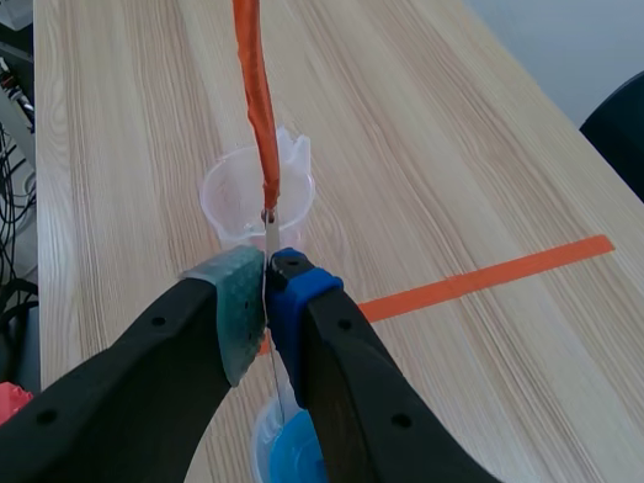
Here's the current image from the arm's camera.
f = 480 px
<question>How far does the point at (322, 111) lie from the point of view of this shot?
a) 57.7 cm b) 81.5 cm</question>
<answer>a</answer>
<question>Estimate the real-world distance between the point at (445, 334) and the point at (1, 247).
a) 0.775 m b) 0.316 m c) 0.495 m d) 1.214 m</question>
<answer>d</answer>
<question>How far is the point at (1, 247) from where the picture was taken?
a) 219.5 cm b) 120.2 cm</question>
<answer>b</answer>
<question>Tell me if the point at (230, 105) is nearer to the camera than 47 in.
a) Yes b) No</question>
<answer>a</answer>
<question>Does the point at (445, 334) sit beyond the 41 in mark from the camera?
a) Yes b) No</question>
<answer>b</answer>
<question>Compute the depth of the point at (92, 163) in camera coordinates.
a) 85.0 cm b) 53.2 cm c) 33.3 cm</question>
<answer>b</answer>
